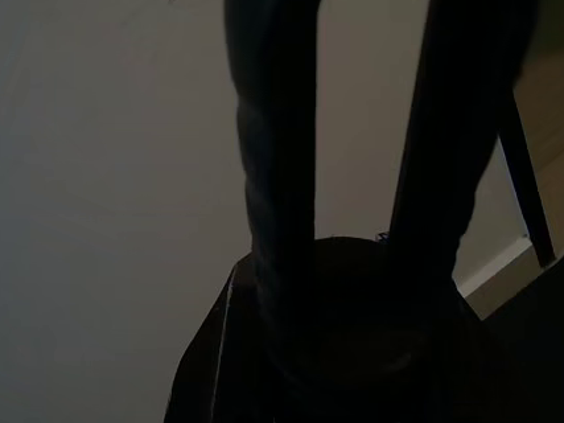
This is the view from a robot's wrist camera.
Operator: Compare the spot at pixel (193, 16) with the spot at pixel (58, 357): which one is closer to the camera? Tell me briefly.
Robot: The spot at pixel (193, 16).
Operator: Compare the spot at pixel (112, 202) with the spot at pixel (61, 44): which one is closer to the camera? Tell me briefly.
Robot: The spot at pixel (61, 44).
Operator: Compare the spot at pixel (171, 237) with the spot at pixel (83, 124): which one is closer to the camera? Tell me briefly.
Robot: The spot at pixel (83, 124).
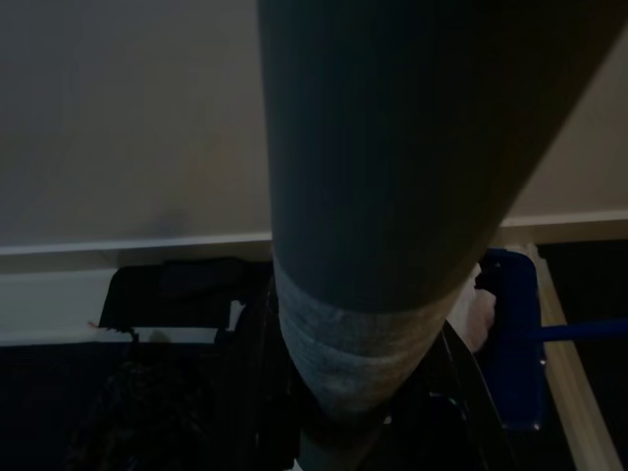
Operator: Compare the spot at pixel (101, 344) with the spot at pixel (310, 78): which one is closer to the camera? Tell me briefly.
Robot: The spot at pixel (310, 78).
Operator: Compare the spot at pixel (494, 41) with the spot at pixel (476, 415): which one is closer to the camera? Tell me briefly.
Robot: The spot at pixel (494, 41).
Operator: Compare the spot at pixel (547, 253) with the spot at pixel (318, 99): which one is closer to the camera? Tell me briefly.
Robot: The spot at pixel (318, 99).
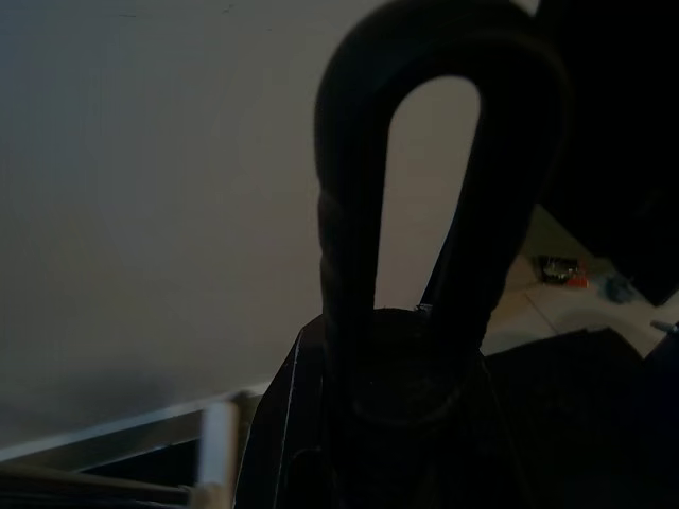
Operator: Compare the spot at pixel (153, 122) with the spot at pixel (17, 32): which one is closer to the camera? Tell me briefly.
Robot: The spot at pixel (17, 32).
